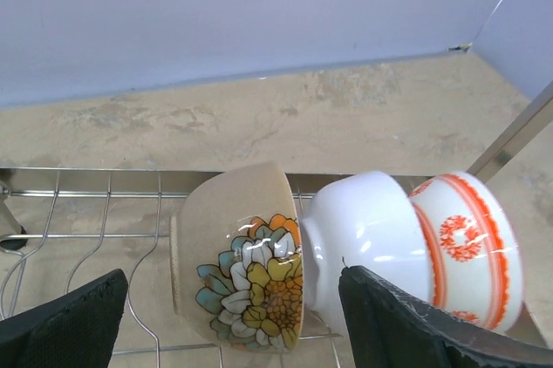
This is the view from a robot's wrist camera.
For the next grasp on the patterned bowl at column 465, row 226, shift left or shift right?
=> Right
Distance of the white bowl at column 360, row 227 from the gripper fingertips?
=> 85 mm
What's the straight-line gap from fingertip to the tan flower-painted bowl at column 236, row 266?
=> 17 mm
